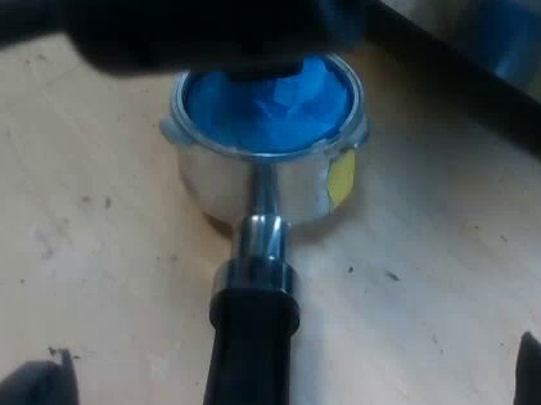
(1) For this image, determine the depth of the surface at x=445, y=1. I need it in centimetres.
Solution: Its depth is about 27.7 cm.
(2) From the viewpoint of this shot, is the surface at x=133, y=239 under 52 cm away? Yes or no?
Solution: yes
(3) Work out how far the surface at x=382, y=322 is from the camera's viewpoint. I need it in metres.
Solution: Looks like 0.238 m.
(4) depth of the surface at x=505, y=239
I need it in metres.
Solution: About 0.259 m.
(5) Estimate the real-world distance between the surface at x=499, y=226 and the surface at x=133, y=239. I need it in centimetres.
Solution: Looks like 12.2 cm.
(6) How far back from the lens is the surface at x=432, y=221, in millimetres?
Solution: The surface at x=432, y=221 sits about 263 mm away.
